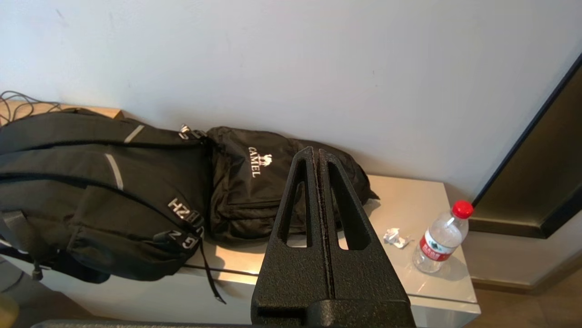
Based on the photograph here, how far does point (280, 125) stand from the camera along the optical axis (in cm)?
76.1

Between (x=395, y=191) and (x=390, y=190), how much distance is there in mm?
13

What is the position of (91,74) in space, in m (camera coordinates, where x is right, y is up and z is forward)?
(-0.495, 0.234, 0.727)

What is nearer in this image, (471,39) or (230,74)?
(471,39)

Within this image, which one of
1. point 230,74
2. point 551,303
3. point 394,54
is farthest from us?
point 551,303

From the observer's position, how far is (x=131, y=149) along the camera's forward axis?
58.2 cm

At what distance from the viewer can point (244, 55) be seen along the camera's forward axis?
0.640 meters

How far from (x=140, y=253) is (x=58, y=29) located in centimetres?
54.5

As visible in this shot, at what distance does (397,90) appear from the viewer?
649 mm

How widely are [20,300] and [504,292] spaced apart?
5.892ft

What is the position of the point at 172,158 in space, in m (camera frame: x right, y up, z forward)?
(-0.251, 0.021, 0.624)

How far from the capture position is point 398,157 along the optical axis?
30.81 inches

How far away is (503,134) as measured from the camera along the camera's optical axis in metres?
0.692

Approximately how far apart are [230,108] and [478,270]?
1.102m

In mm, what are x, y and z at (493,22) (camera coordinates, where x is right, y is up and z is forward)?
(368, 265, 528)

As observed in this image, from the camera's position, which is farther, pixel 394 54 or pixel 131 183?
pixel 394 54

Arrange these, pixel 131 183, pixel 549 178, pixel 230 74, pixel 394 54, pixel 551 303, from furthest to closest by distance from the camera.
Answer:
pixel 551 303
pixel 549 178
pixel 230 74
pixel 394 54
pixel 131 183

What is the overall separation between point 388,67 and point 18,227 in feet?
2.359

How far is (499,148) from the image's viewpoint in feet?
2.362

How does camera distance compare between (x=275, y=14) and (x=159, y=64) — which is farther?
(x=159, y=64)

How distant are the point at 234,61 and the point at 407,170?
0.531 meters

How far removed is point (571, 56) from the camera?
55.3 cm

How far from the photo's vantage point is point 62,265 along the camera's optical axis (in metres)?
0.521
